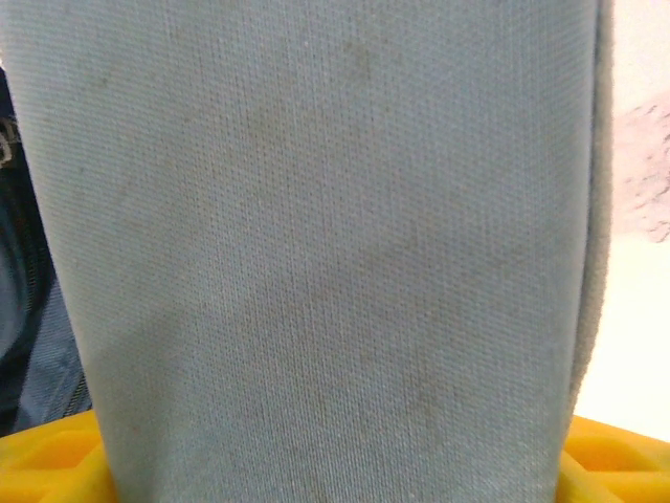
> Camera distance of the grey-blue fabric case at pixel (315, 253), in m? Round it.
0.05 m.
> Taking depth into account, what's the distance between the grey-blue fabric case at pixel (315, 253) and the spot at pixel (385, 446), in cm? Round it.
3 cm.
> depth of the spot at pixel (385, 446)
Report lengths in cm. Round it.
6 cm.
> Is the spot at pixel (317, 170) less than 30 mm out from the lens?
No.
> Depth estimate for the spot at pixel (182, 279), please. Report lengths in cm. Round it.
6 cm.
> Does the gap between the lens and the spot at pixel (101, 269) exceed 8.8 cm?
No.
